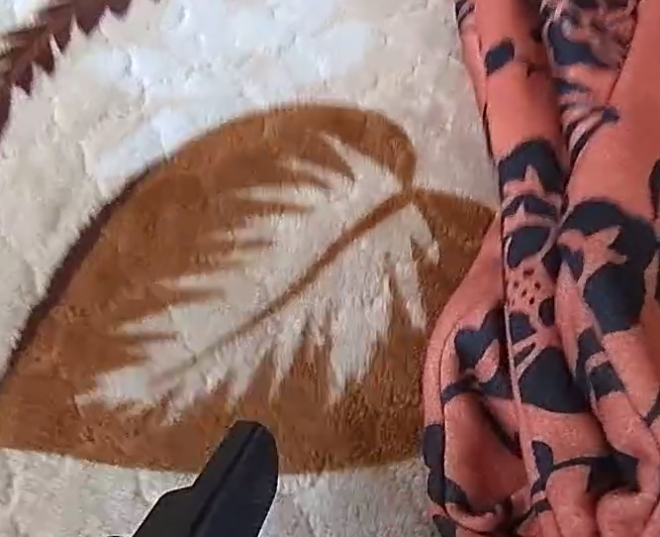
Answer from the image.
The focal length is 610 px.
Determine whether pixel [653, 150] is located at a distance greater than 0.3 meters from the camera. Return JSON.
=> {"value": false}
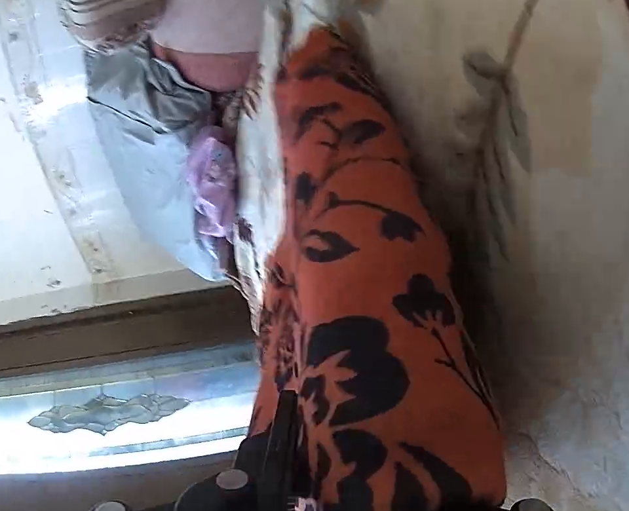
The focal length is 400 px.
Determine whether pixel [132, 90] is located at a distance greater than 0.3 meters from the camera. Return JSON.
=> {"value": true}
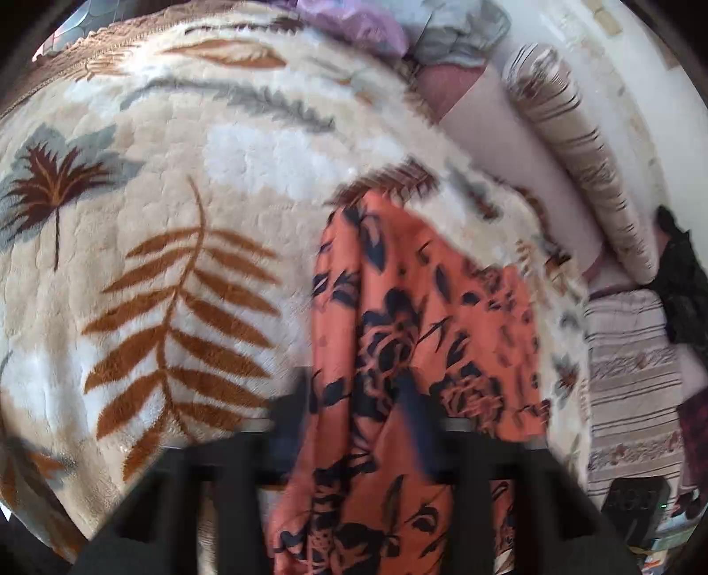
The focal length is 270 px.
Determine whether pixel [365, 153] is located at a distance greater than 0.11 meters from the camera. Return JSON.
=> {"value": true}
